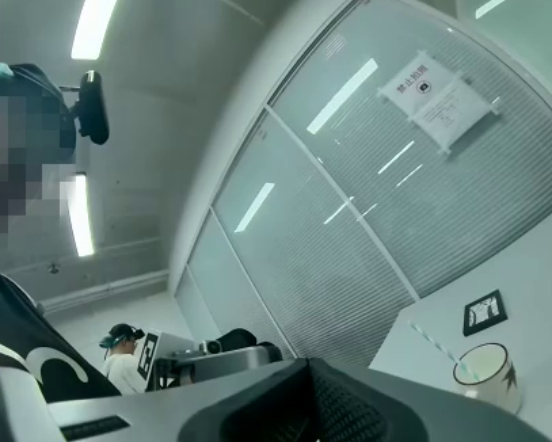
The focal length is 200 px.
| the surface at <219, 273> to the surface at <198, 189> straight line | 93 centimeters |
| range to the surface at <141, 255> | 338 centimeters |
| range to the surface at <308, 342> | 135 centimeters |
| shallower of the surface at <219, 273> and the surface at <274, 309> | the surface at <274, 309> |
| the surface at <290, 266> z-depth | 143 centimeters |
| the surface at <427, 254> distance from lens | 83 centimeters |
| the surface at <198, 189> distance from lens | 225 centimeters |
